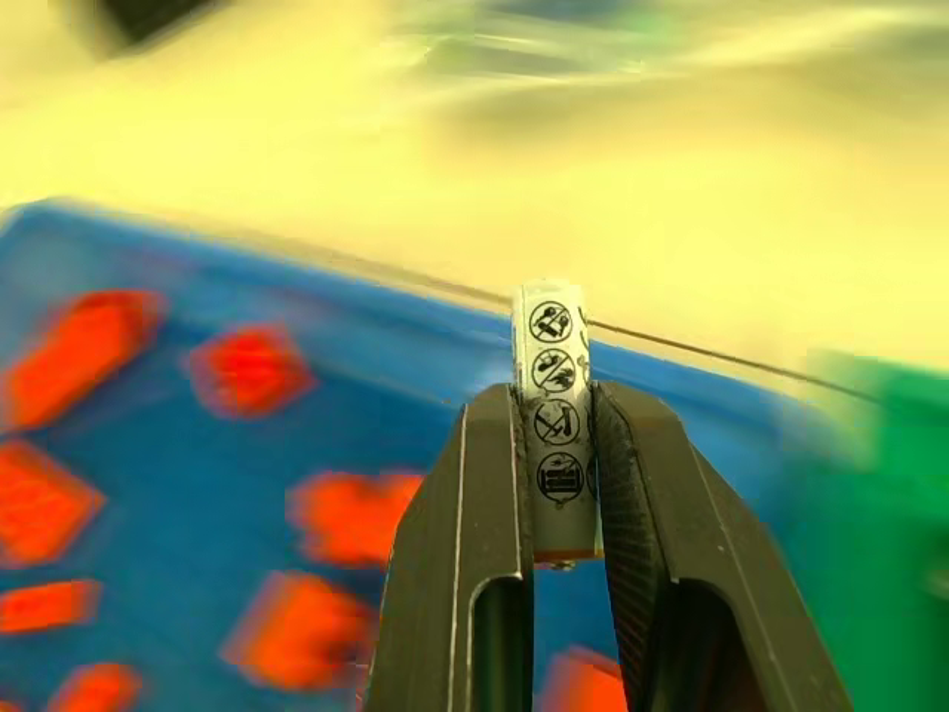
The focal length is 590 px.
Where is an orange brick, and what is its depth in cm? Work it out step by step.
Position in the image: (48, 607)
Edges: (45, 584), (52, 628)
Apparent size = sqrt((52 - 45)^2 + (628 - 584)^2) = 45 px
Real size ≈ 1.8 cm
Distance = focal length * real size / apparent size = 590 * 1.8 / 45 = 23.6 cm
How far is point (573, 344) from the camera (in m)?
0.095
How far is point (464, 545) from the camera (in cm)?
6.1
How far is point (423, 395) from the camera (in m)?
0.234
